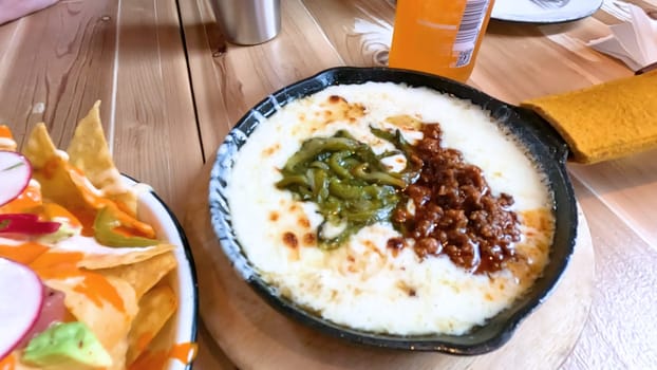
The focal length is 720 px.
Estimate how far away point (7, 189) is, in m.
0.284
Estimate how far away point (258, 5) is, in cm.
45.8
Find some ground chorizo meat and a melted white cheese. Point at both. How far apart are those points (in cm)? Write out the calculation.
Ground chorizo meat: pixel (455, 210), depth ≈ 32.9 cm
Melted white cheese: pixel (368, 257), depth ≈ 31.1 cm
Offset across the image ≈ 4.5 cm
Depth offset = 32.9 − 31.1 = 1.8 cm
Distance = √(offset across the image² + depth offset²) = √(4.5² + 1.8²) = 4.8 cm
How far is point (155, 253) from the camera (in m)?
0.280
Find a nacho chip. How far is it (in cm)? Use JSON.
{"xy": [98, 160], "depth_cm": 31.3}
